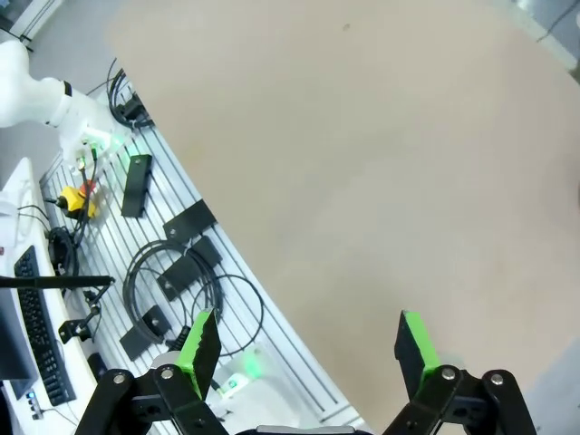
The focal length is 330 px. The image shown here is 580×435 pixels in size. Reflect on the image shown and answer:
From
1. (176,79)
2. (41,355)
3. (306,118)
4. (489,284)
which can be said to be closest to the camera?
(489,284)

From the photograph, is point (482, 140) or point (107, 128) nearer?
point (482, 140)

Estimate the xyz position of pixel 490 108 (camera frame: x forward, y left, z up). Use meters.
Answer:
(0.390, -0.286, 0.168)

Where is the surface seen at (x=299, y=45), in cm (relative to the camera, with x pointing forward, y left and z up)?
(48.5, -1.4, 29.6)

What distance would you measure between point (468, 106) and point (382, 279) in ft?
0.900

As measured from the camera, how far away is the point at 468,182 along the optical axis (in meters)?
0.389

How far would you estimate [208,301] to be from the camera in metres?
0.619

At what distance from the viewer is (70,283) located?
0.501m

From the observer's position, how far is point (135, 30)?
0.621 meters

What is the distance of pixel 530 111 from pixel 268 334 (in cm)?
58.3

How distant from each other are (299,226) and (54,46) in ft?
11.456

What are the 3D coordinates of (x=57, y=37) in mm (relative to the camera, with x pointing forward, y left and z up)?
(2320, 2379, 1917)

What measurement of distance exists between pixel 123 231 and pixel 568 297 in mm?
873

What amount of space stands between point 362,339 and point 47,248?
0.832 meters

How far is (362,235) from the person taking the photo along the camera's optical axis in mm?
420

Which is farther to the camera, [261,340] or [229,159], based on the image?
[261,340]

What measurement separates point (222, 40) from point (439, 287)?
0.547 m

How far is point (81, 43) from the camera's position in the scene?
2118 millimetres

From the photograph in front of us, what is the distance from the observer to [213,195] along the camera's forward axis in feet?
1.606

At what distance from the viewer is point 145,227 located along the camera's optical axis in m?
0.696

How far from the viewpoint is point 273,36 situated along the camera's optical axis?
1.648ft

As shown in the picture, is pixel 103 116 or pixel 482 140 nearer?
pixel 482 140

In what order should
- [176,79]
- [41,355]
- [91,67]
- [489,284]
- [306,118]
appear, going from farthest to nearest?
[91,67] → [41,355] → [176,79] → [306,118] → [489,284]
